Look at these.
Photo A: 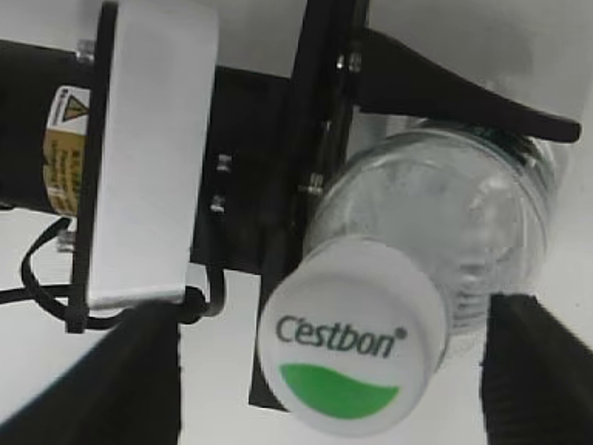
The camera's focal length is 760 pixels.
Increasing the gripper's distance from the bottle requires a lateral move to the left.
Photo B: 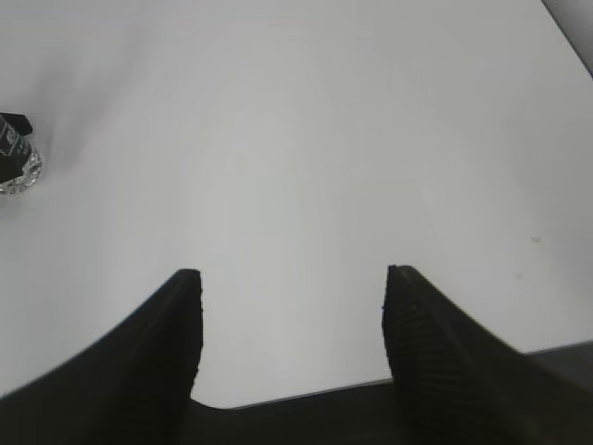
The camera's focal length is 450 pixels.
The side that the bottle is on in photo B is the left.
